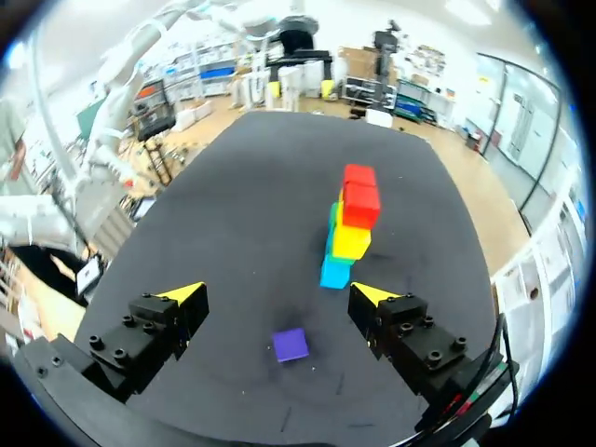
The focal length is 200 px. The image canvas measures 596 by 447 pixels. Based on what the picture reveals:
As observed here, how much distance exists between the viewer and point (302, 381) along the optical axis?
151 mm

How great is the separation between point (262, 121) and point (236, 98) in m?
3.327

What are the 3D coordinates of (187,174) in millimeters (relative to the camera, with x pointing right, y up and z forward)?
(-220, 96, 397)

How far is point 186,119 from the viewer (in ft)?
8.270

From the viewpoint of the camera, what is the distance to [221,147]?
0.469m

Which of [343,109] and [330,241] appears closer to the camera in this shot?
[330,241]

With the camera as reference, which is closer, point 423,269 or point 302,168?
point 423,269

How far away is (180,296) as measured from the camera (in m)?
0.077

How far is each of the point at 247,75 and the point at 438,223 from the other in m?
2.299

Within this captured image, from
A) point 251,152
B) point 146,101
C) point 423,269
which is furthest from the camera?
point 146,101

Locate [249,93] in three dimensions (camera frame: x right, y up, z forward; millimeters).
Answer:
(-508, 1716, 2307)

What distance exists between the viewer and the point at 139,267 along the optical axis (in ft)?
0.792

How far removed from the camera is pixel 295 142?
1.545 feet

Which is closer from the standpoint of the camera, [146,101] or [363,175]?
[363,175]

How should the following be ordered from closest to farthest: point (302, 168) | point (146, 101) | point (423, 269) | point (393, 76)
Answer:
point (423, 269), point (302, 168), point (146, 101), point (393, 76)

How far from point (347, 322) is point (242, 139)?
0.485 meters

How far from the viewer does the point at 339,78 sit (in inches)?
121.55

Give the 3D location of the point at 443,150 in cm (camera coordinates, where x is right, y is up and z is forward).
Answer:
(238.2, 101.3, 213.1)

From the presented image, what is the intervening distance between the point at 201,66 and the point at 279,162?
4.748m

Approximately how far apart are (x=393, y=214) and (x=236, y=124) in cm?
53.0

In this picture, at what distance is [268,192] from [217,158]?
0.183m

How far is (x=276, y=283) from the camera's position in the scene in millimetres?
232

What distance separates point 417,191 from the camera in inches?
13.52
